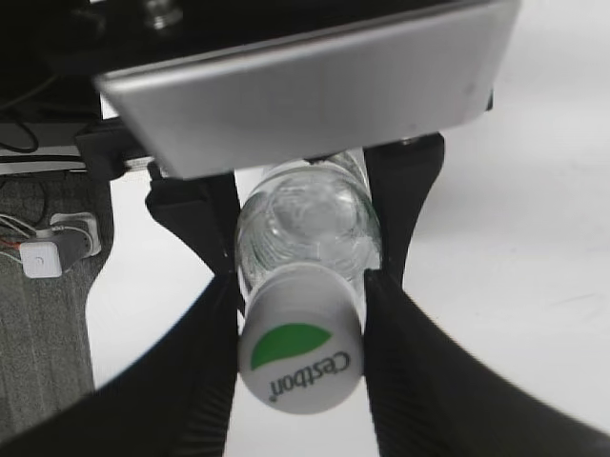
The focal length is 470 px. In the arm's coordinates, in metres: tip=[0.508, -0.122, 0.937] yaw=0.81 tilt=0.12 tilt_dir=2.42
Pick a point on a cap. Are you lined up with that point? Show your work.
Cap: pixel (299, 362)
Going straight down, the gripper lands at: (302, 309)
Offset right in the picture ≈ -0.002 m
Offset up in the picture ≈ -0.004 m
Picture right, in the arm's axes = (cos(yaw), sin(yaw)) = (cos(0.81), sin(0.81)) = (0.689, 0.724)
Picture up, in the arm's axes = (-sin(yaw), cos(yaw)) = (-0.724, 0.689)
Move = offset right · picture right + offset up · picture up = -0.002 · (0.689, 0.724) + (-0.004) · (-0.724, 0.689) = (0.002, -0.004) m
Goal = tip + move = (0.508, -0.122) + (0.002, -0.004) = (0.510, -0.126) m
Distance to move = √(0.002² + (-0.004)²) = 0.004 m
Lined up (within 0.02 m)? 0.004 < 0.02, so yes
